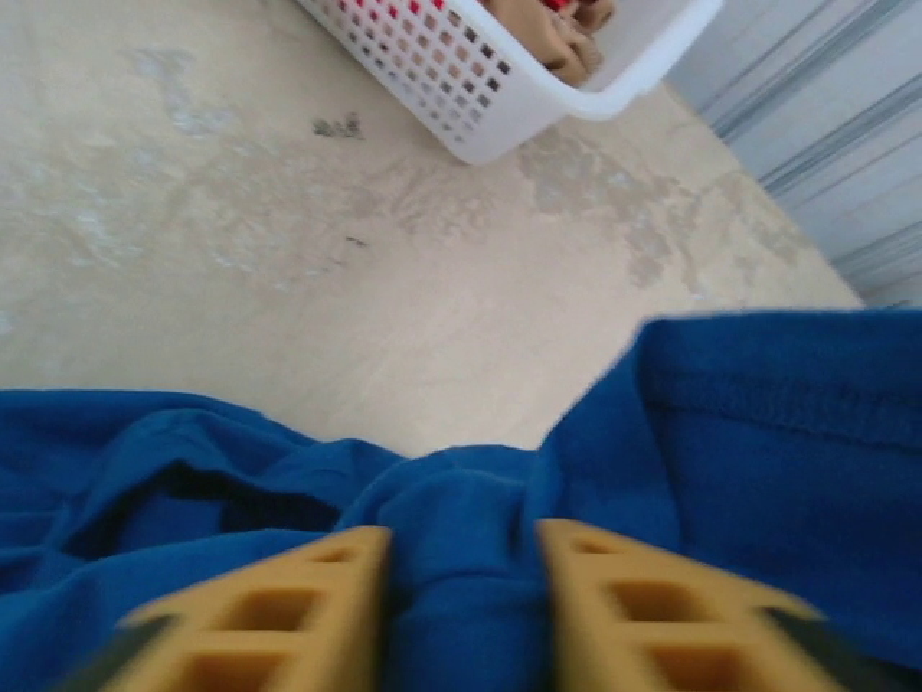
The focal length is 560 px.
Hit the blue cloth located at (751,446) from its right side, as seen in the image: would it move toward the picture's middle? Yes
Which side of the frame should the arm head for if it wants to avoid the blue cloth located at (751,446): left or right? Left
